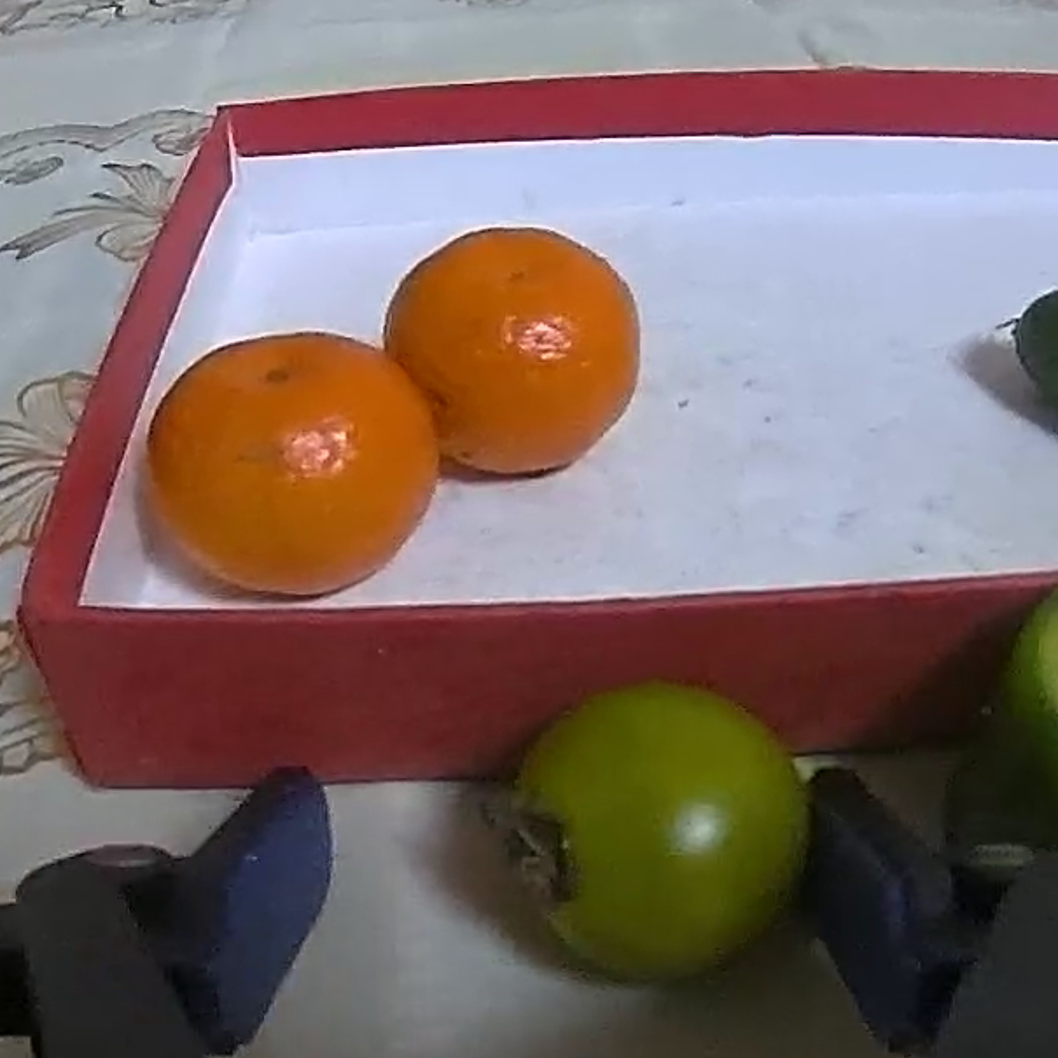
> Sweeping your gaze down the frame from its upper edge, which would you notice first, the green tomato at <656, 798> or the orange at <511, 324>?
the orange
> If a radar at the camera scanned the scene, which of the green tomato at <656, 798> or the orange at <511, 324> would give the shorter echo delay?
the green tomato
